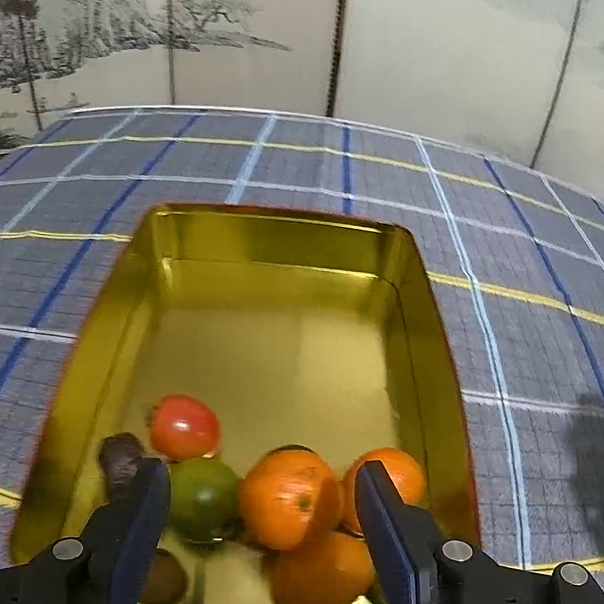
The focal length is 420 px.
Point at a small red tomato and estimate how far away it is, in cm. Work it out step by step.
Position in the image: (184, 430)
Edges: (149, 430), (218, 423)
Apparent span = √((218 − 149)² + (430 − 423)²) = 69 px
Physical span ≈ 3.2 cm
Distance from the camera = focal length × physical span / apparent span = 420 × 3.2 / 69 = 19.5 cm
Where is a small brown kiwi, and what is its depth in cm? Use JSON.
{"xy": [169, 581], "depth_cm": 14.6}
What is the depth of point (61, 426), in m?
0.168
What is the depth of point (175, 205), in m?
0.260
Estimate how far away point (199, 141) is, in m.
0.452
